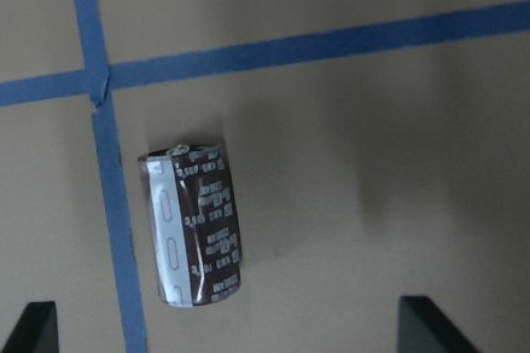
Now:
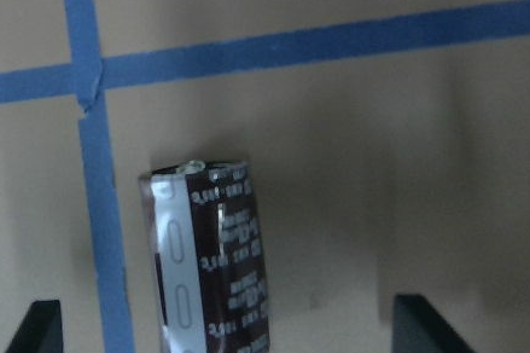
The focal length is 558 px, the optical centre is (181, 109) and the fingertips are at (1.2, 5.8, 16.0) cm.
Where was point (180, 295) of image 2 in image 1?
[170, 245]
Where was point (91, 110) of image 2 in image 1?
[101, 106]
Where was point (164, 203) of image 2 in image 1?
[157, 178]
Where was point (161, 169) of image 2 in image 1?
[154, 152]
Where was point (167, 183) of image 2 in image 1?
[158, 162]
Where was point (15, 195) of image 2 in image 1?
[43, 174]
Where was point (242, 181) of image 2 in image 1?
[215, 160]
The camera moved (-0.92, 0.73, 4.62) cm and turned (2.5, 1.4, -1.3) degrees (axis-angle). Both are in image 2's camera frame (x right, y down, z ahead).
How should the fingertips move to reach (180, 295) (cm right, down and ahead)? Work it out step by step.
Same point in image 1: (170, 245)
Lens distortion: small
Corrected for the turn = (170, 245) rotated by (-2.5, -1.4, 1.3) degrees = (153, 271)
Disparity in x = 153 − 180 = -27 px
Pixels from centre = 153 − 181 = -28 px
Depth = (focal length × move right − pixels from centre × move ahead) ÷ disparity = (558 × (-0.92) − (-28) × 4.62) ÷ (-27) = (-513.36 − (-129.36)) ÷ (-27) = -384 ÷ (-27) = 14.2 cm
Right of the camera = (x − centre x) × depth ÷ focal length = (180 − 181) × 14.2 ÷ 558 = 0.0 cm
Down from the camera = (y − centre y) × depth ÷ focal length = (295 − 109) × 14.2 ÷ 558 = 4.7 cm
From the fingertips = (right, down, depth) − fingertips = (0.0, 4.7, 14.2) − (1.2, 5.8, 16.0) = (-1.2, -1.1, -1.8) cm
Between the fingers? maybe
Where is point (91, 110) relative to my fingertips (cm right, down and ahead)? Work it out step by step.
Same point in image 1: (101, 106)
Lens distortion: small
Corrected for the turn = (101, 106) rotated by (-2.5, -1.4, 1.3) degrees = (87, 128)
Disparity in y = 128 − 110 = 18 px
Pixels from centre = 128 − 109 = 19 px
Depth = (focal length × move down − pixels from centre × move ahead) ÷ disparity = (558 × 0.73 − 19 × 4.62) ÷ 18 = (407.34 − 87.78) ÷ 18 = 319.56 ÷ 18 = 17.8 cm
Right of the camera = (x − centre x) × depth ÷ focal length = (91 − 181) × 17.8 ÷ 558 = -2.9 cm
Down from the camera = (y − centre y) × depth ÷ focal length = (110 − 109) × 17.8 ÷ 558 = 0.0 cm
From the fingertips = (right, down, depth) − fingertips = (-2.9, 0.0, 17.8) − (1.2, 5.8, 16.0) = (-4.1, -5.8, 1.8) cm
Between the fingers? no
